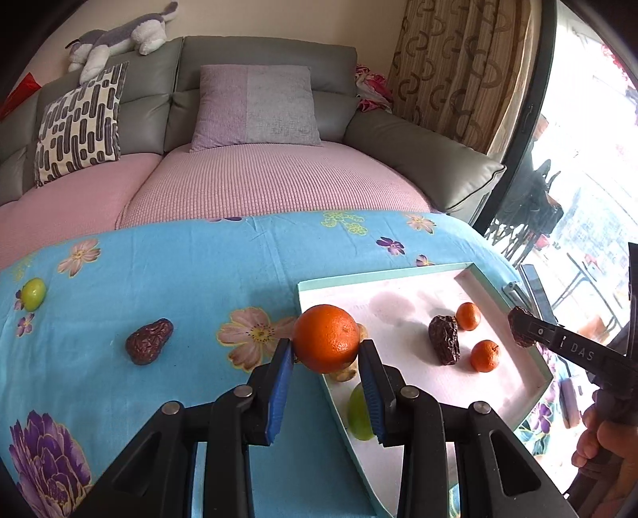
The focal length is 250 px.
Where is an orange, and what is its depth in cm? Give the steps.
Position in the image: (324, 333)
Edge pixels: (325, 304), (325, 373)
Apparent size = 373 - 304 = 69 px
Real size ≈ 3.3 cm
Distance from the camera = focal length * real size / apparent size = 250 * 3.3 / 69 = 12.0 cm
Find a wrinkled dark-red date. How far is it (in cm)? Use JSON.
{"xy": [444, 328], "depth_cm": 23.0}
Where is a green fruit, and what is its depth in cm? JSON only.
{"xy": [359, 425], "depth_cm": 15.6}
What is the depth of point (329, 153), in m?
0.65
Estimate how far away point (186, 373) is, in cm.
18.0
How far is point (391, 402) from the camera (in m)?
0.07
